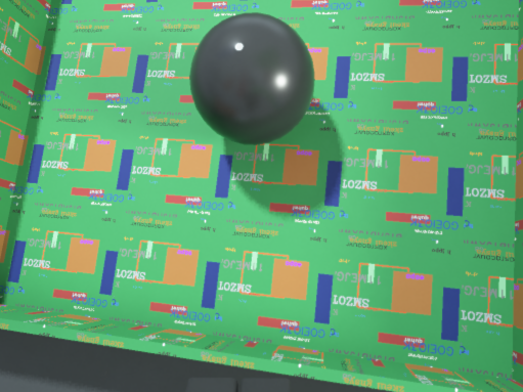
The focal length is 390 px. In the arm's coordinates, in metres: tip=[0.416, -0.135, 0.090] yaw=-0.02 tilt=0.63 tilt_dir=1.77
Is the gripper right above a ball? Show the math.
Ball: at (252, 78)
Spot straight below the gripper: (273, 343)
Gap right in the image ≈ -0.001 m
Gap up in the image ≈ 0.108 m
Image right, in the arm's axes = (cos(yaw), sin(yaw)) = (cos(-0.02), sin(-0.02)) = (1.000, -0.020)
Image up, in the arm's axes = (-sin(yaw), cos(yaw)) = (0.020, 1.000)
Move = gap right × image right + gap up × image up = -0.001 × (1.000, -0.020) + 0.108 × (0.020, 1.000) = (0.001, 0.108) m
Goal = tip + move = (0.416, -0.135) + (0.001, 0.108) = (0.417, -0.027) m
Distance to move = √(0.001² + 0.108²) = 0.108 m
Lined up (within 0.02 m)? 0.108 ≥ 0.02, so no
